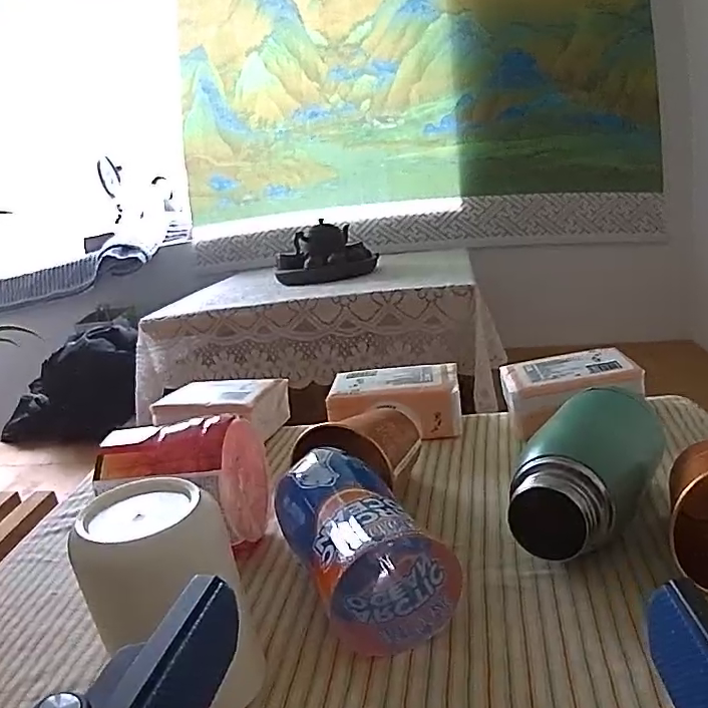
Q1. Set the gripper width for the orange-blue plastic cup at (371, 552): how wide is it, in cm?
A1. Approximately 5.6cm.

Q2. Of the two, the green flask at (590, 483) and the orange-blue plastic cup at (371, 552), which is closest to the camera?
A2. Closer: the orange-blue plastic cup

